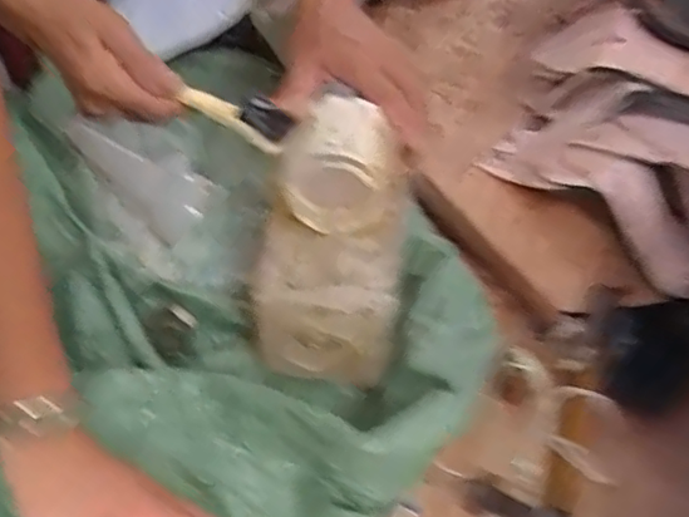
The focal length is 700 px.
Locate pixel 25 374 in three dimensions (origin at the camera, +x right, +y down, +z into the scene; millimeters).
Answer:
(-177, 65, 373)

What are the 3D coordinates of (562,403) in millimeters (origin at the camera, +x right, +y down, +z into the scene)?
(175, 119, 582)

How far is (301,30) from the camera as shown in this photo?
1.804 ft

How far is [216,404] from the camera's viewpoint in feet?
1.665

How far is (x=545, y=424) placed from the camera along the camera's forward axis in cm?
57.5

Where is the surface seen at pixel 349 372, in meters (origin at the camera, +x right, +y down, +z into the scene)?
(0.003, 0.091, 0.560)

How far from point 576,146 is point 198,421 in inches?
17.18

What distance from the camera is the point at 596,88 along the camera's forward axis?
702 mm

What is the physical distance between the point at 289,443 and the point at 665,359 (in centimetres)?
33.6

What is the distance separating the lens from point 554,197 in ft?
2.291

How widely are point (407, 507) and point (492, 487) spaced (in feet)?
0.227

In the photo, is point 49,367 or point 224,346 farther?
point 224,346

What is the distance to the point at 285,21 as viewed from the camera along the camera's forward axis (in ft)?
2.284

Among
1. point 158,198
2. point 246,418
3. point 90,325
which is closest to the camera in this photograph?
point 246,418

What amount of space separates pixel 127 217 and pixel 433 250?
284 mm

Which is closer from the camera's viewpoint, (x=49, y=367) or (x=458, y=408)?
(x=49, y=367)

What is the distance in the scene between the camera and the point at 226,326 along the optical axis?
1.958 feet

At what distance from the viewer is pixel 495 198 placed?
0.727m

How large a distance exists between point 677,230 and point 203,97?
0.458m

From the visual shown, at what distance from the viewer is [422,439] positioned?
468 mm

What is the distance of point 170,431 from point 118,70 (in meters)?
0.255

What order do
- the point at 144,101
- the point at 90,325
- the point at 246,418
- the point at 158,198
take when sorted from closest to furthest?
the point at 144,101
the point at 246,418
the point at 90,325
the point at 158,198

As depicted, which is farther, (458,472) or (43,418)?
(458,472)
